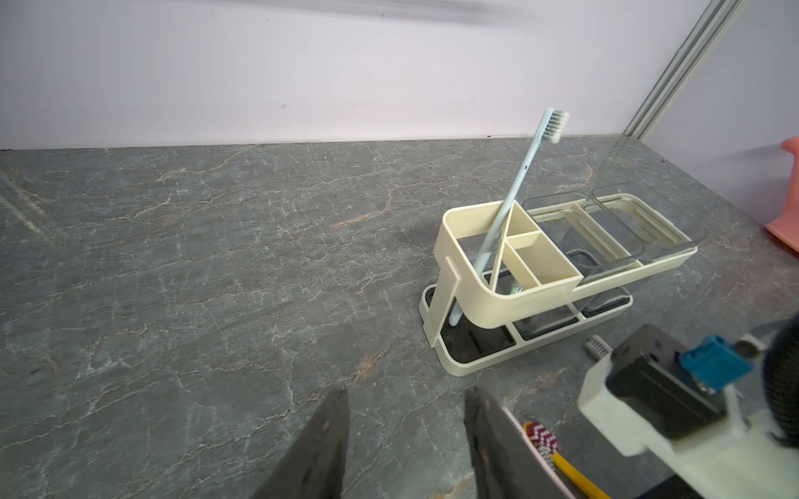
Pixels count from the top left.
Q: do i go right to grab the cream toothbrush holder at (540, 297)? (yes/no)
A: Yes
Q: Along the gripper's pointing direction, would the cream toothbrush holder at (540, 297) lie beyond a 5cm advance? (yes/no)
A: Yes
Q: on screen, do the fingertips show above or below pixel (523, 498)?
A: Above
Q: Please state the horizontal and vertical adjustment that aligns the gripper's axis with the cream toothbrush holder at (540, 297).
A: 8.9cm to the right, then 2.2cm down
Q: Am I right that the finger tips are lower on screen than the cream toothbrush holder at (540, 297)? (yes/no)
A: Yes
